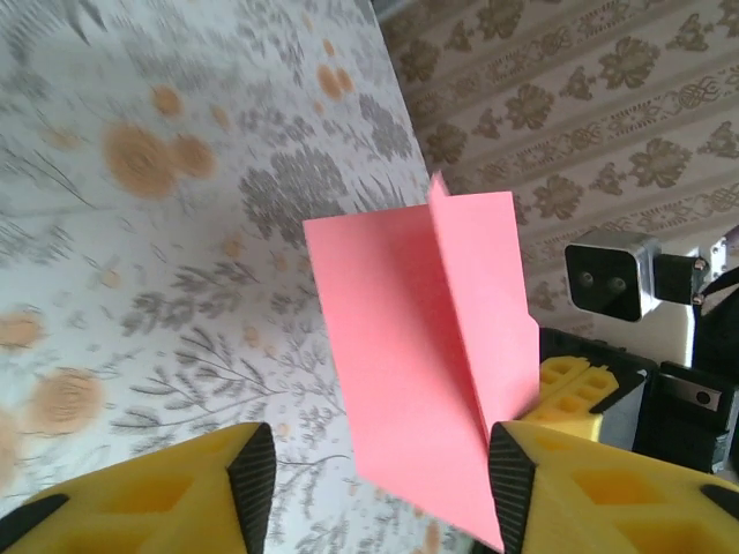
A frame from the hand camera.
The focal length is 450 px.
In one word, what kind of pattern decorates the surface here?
Floral
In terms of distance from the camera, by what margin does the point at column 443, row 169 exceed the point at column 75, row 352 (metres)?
0.530
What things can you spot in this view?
Folded paper, gripper fingers, patterned covering, wallpaper, mechanical parts
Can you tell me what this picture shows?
A folded piece of pink paper is near yellow and black gripper fingers, above a patterned surface with patterned wallpaper behind.
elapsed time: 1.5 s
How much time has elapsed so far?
1.5 s
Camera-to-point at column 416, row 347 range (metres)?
0.167
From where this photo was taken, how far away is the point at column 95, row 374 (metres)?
0.218
